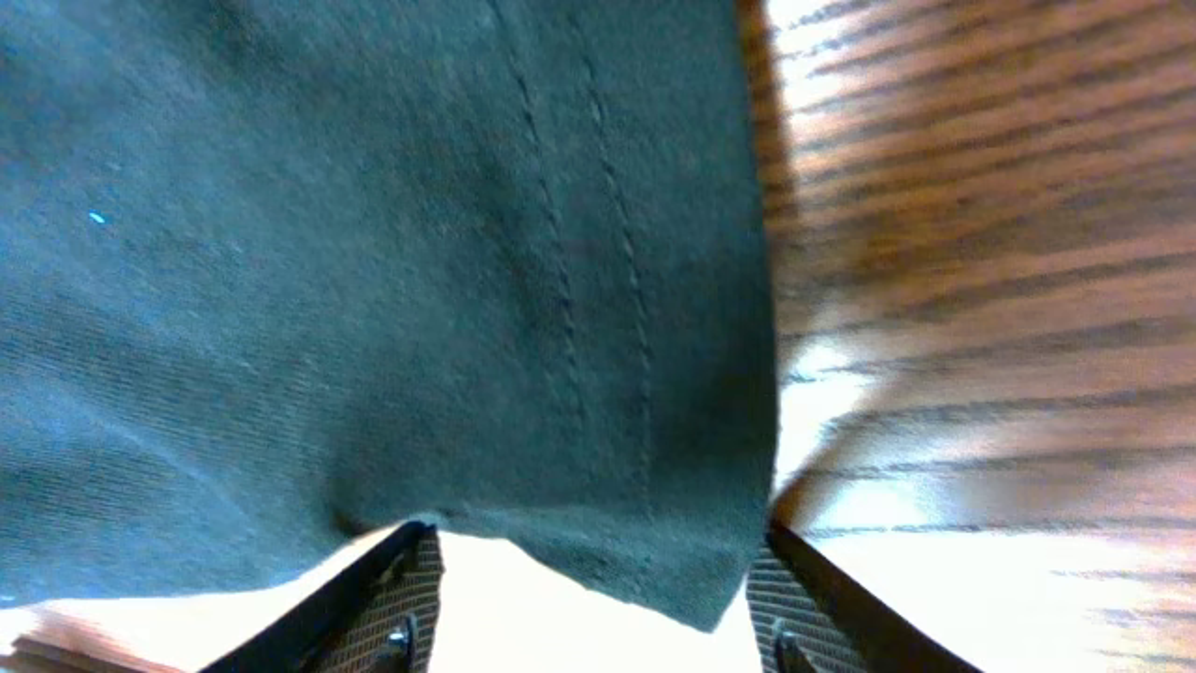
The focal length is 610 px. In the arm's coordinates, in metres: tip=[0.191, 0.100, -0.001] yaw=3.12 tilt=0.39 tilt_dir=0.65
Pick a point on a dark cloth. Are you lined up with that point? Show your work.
Dark cloth: pixel (384, 273)
Going straight down, the gripper lands at: (594, 546)
Offset right in the image ≈ -0.030 m
Offset up in the image ≈ 0.043 m
Image right, in the arm's axes = (cos(yaw), sin(yaw)) = (cos(3.12), sin(3.12)) = (-1.000, 0.022)
Image up, in the arm's axes = (-sin(yaw), cos(yaw)) = (-0.022, -1.000)
Move = offset right × image right + offset up × image up = -0.030 × (-1.000, 0.022) + 0.043 × (-0.022, -1.000) = (0.029, -0.044) m
Target = tip + move = (0.191, 0.100) + (0.029, -0.044) = (0.220, 0.056) m
Distance to move = √(0.029² + (-0.044)²) = 0.053 m
Lined up (within 0.02 m)? 0.053 ≥ 0.02, so no
